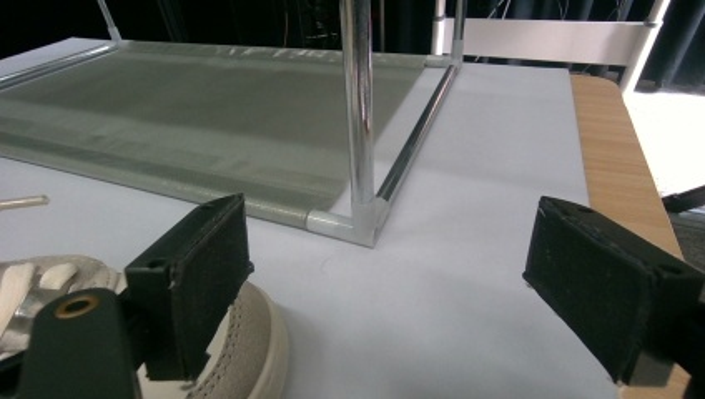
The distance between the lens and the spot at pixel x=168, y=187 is nine inches.
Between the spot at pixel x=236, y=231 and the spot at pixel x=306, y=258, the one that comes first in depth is the spot at pixel x=236, y=231.
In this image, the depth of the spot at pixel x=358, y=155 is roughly six inches.
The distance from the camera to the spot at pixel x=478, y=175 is nine inches.
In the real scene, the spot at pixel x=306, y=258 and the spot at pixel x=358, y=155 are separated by two inches, point to point.
